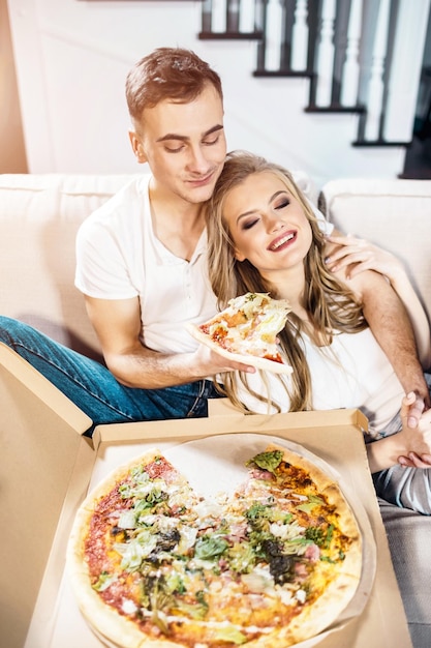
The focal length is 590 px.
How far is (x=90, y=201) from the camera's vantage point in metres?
1.49

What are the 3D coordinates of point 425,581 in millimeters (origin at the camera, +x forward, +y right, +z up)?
(1069, 381, -467)

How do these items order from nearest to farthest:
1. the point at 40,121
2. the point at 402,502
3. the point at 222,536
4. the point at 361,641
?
1. the point at 361,641
2. the point at 222,536
3. the point at 402,502
4. the point at 40,121

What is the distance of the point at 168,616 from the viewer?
90cm

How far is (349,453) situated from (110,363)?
591mm

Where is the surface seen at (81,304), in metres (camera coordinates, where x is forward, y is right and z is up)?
(1.55, -0.35, 0.05)

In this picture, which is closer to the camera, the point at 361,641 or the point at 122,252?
the point at 361,641

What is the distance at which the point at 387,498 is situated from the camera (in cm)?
127

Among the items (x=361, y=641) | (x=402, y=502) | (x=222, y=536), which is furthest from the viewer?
(x=402, y=502)

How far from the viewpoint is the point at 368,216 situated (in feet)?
4.83

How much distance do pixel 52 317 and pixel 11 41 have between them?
26.8 inches

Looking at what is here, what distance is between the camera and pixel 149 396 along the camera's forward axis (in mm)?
1437

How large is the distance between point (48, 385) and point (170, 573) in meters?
0.42

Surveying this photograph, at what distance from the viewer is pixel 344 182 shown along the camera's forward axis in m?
1.52

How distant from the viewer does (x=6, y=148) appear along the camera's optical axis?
1.58m

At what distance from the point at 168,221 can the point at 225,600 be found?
2.48 feet

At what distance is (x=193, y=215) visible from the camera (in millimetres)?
1259

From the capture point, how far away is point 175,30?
1.38 m

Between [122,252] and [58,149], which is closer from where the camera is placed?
[122,252]

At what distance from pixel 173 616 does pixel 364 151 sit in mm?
1339

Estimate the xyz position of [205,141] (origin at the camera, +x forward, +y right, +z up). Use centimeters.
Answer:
(111, -2, 34)

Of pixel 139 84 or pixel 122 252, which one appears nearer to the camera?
pixel 139 84

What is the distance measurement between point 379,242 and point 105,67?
2.59 ft
